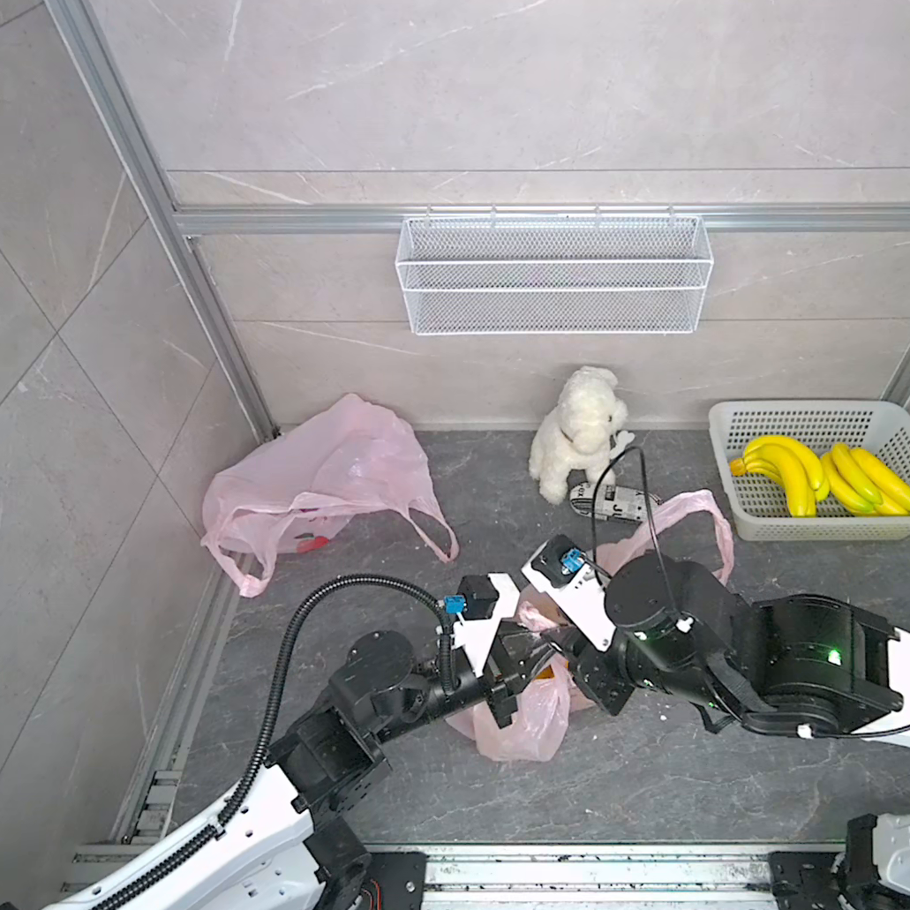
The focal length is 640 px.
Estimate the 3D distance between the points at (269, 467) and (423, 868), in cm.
65.0
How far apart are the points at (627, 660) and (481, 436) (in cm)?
78.8
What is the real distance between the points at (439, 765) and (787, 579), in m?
0.602
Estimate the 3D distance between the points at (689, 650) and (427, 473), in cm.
73.3
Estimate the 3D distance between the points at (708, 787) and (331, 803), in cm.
50.3
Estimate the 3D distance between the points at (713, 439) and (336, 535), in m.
0.649
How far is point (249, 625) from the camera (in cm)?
98.0
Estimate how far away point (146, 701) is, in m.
0.908
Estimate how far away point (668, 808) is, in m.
0.810
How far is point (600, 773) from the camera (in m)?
0.836
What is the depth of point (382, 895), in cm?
74.5
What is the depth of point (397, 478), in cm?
107.7
